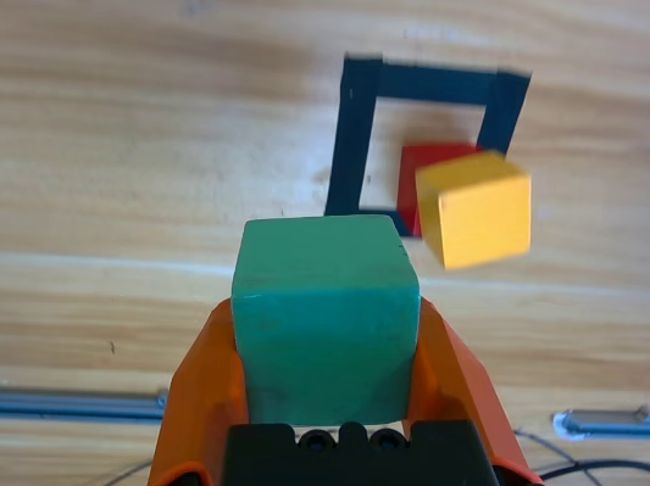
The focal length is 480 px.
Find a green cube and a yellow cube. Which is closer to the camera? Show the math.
Green cube: at (328, 297), depth ~ 10.2 cm
Yellow cube: at (475, 196), depth ~ 20.7 cm
Depths: 10.2 < 20.7
Closer to the camera: green cube
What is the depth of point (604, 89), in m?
0.262
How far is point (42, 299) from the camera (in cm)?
31.6
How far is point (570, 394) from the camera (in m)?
0.381
